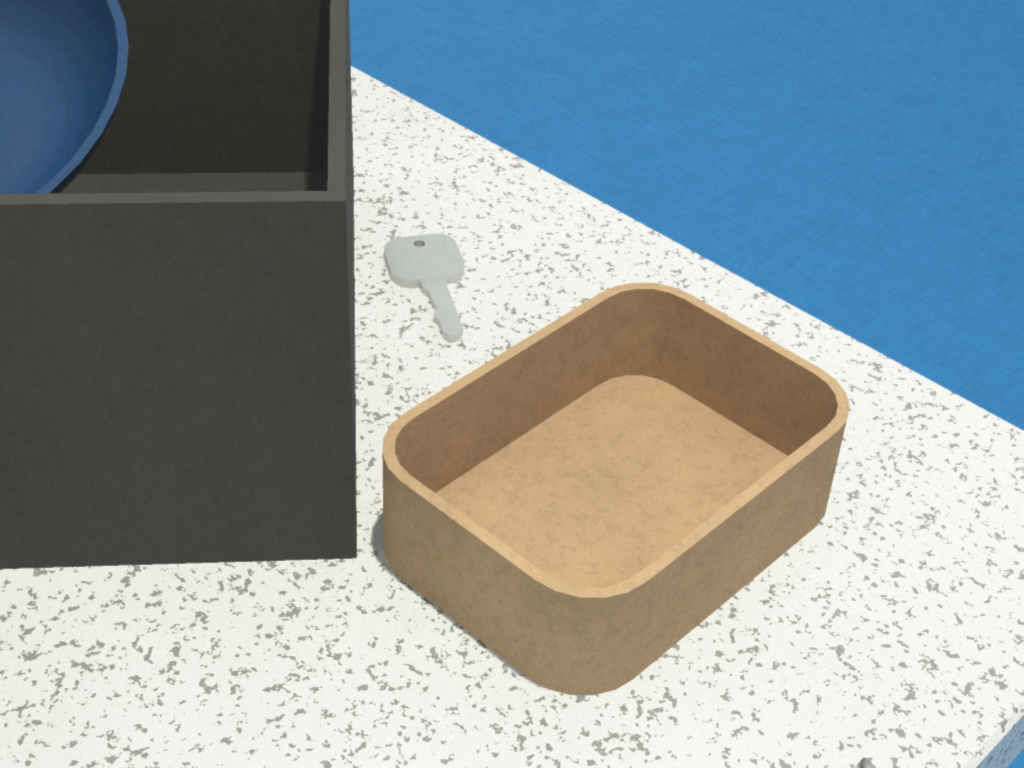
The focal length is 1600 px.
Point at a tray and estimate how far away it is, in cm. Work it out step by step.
Location: (609, 482)
Edge pixels: (442, 610), (767, 338)
Apparent span = √((767 − 442)² + (610 − 338)²) = 424 px
Physical span ≈ 12.6 cm
Depth = focal length × physical span ÷ apparent span = 1600 × 12.6 ÷ 424 = 47.5 cm
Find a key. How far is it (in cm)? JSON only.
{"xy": [429, 273], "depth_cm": 55.0}
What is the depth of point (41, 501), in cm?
42.7
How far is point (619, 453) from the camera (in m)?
0.484
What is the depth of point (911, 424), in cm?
50.5
